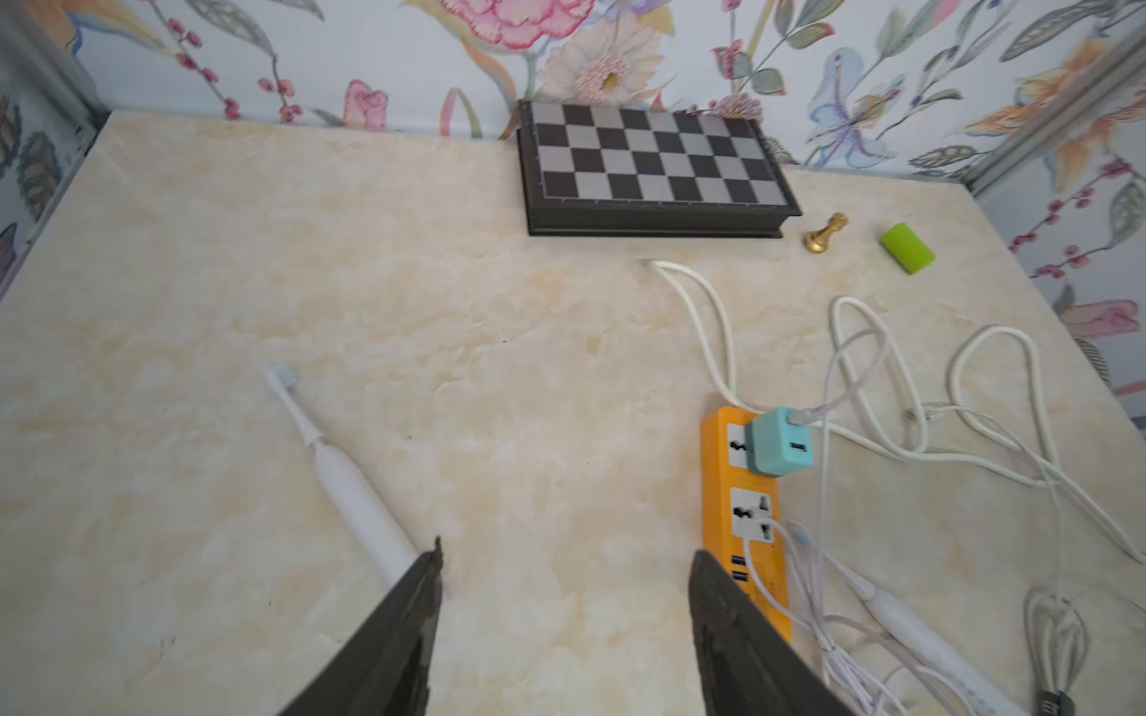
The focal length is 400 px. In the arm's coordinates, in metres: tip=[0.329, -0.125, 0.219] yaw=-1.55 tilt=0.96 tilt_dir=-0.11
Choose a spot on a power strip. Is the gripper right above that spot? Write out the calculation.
Power strip: at (742, 496)
Going straight down, the gripper lands at: (511, 573)
Gap right in the image ≈ 0.173 m
Gap up in the image ≈ 0.049 m
Image right, in the arm's axes = (cos(yaw), sin(yaw)) = (cos(-1.55), sin(-1.55)) = (0.021, -1.000)
Image up, in the arm's axes = (-sin(yaw), cos(yaw)) = (1.000, 0.021)
Move = gap right × image right + gap up × image up = 0.173 × (0.021, -1.000) + 0.049 × (1.000, 0.021) = (0.053, -0.172) m
Target = tip + move = (0.329, -0.125) + (0.053, -0.172) = (0.382, -0.297) m
Distance to move = √(0.053² + (-0.172)²) = 0.180 m
Lined up (within 0.02 m)? 0.180 ≥ 0.02, so no
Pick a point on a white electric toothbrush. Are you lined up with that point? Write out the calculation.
White electric toothbrush: at (372, 523)
Going straight down, the gripper lands at: (511, 573)
Gap right in the image ≈ -0.095 m
Gap up in the image ≈ 0.028 m
Image right, in the arm's axes = (cos(yaw), sin(yaw)) = (cos(-1.55), sin(-1.55)) = (0.021, -1.000)
Image up, in the arm's axes = (-sin(yaw), cos(yaw)) = (1.000, 0.021)
Move = gap right × image right + gap up × image up = -0.095 × (0.021, -1.000) + 0.028 × (1.000, 0.021) = (0.026, 0.096) m
Target = tip + move = (0.329, -0.125) + (0.026, 0.096) = (0.355, -0.029) m
Distance to move = √(0.026² + 0.096²) = 0.099 m
Lined up (within 0.02 m)? 0.099 ≥ 0.02, so no
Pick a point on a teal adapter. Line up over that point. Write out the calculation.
Teal adapter: at (778, 443)
Going straight down, the gripper lands at: (511, 573)
Gap right in the image ≈ 0.184 m
Gap up in the image ≈ 0.078 m
Image right, in the arm's axes = (cos(yaw), sin(yaw)) = (cos(-1.55), sin(-1.55)) = (0.021, -1.000)
Image up, in the arm's axes = (-sin(yaw), cos(yaw)) = (1.000, 0.021)
Move = gap right × image right + gap up × image up = 0.184 × (0.021, -1.000) + 0.078 × (1.000, 0.021) = (0.082, -0.182) m
Target = tip + move = (0.329, -0.125) + (0.082, -0.182) = (0.411, -0.307) m
Distance to move = √(0.082² + (-0.182)²) = 0.200 m
Lined up before moving (within 0.02 m)? 0.200 ≥ 0.02, so no
